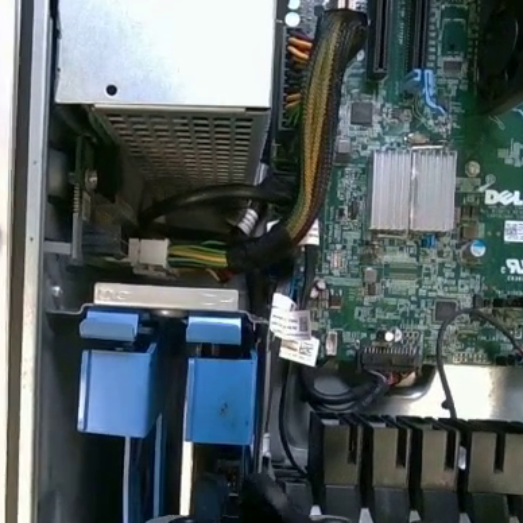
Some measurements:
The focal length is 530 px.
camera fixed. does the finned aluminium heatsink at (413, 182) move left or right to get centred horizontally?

left

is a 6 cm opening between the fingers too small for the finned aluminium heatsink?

no

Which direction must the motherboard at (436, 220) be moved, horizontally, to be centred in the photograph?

left

